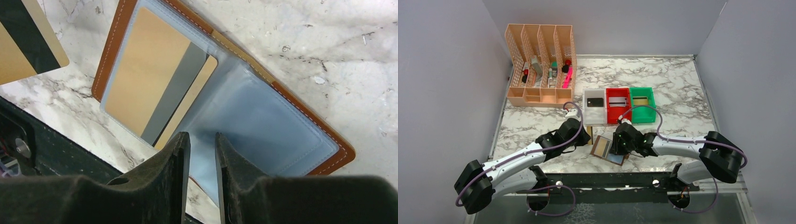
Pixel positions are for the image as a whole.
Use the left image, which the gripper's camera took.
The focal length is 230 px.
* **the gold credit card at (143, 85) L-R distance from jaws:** 4.0 centimeters left.
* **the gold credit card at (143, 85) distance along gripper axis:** 3.0 centimeters.
